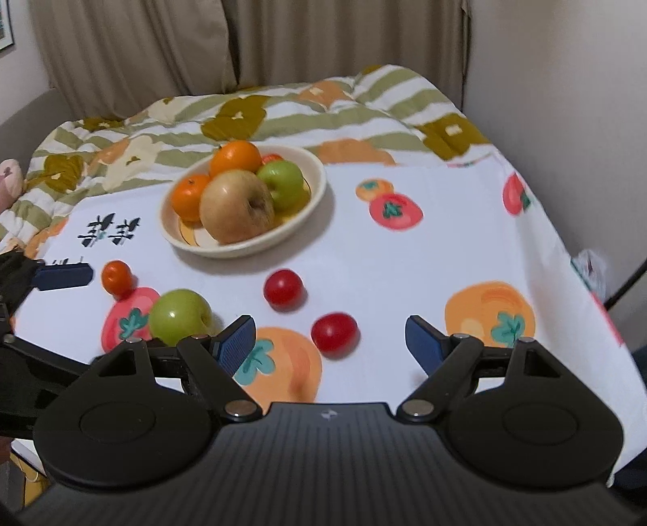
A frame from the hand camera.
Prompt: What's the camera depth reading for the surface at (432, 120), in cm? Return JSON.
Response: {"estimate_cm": 82.7}

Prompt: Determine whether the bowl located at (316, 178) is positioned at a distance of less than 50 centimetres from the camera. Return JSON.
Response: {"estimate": true}

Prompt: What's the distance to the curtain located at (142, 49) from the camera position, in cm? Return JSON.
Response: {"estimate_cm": 94.5}

